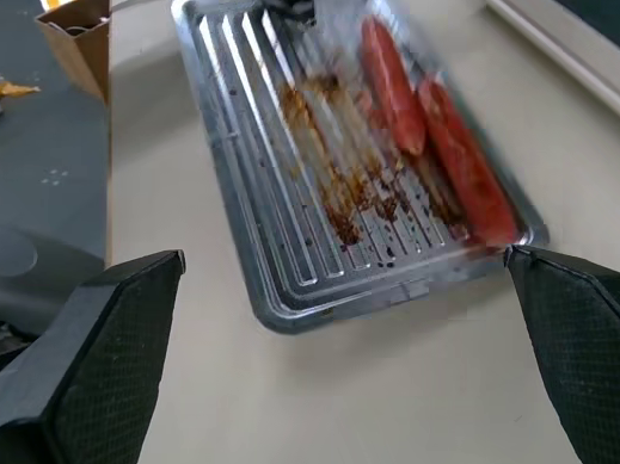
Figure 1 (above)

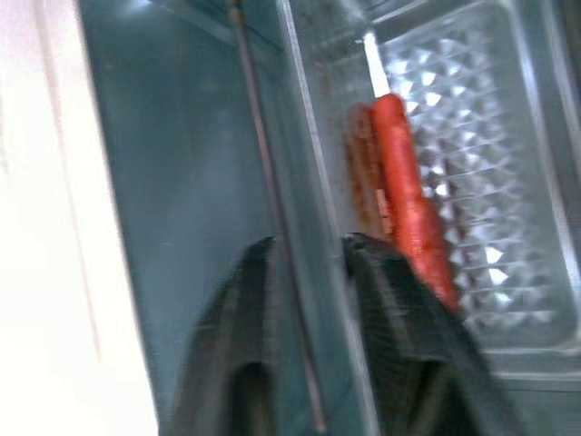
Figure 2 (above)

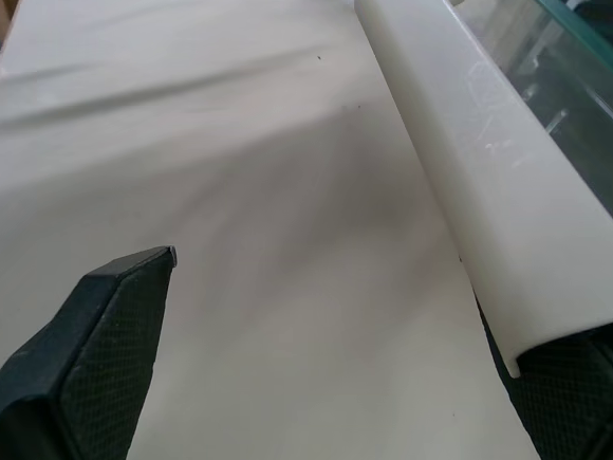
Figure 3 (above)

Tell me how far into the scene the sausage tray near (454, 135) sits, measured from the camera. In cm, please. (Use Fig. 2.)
Depth: 26.9 cm.

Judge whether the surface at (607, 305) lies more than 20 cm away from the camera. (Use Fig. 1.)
no

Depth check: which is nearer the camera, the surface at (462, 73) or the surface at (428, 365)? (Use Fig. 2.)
Pretty sure it's the surface at (428, 365).

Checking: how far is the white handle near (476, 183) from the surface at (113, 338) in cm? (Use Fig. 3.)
It's about 7.0 cm.

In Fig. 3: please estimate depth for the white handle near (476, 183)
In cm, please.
About 7.8 cm from the camera.

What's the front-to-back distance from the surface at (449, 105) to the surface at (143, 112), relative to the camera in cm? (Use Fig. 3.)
12.7 cm behind.

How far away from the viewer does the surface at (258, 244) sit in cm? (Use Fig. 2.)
The depth is 8.6 cm.

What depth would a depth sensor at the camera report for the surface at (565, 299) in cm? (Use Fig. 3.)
Maybe 6.3 cm.

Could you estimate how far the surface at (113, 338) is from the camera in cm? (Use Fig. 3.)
Around 6.8 cm.

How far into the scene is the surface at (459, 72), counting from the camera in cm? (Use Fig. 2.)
25.7 cm from the camera.

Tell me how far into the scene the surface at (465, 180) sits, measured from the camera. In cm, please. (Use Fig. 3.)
8.0 cm from the camera.

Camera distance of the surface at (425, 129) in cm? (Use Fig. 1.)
24.6 cm or so.

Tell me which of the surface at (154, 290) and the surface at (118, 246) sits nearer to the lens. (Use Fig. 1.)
Pretty sure it's the surface at (154, 290).

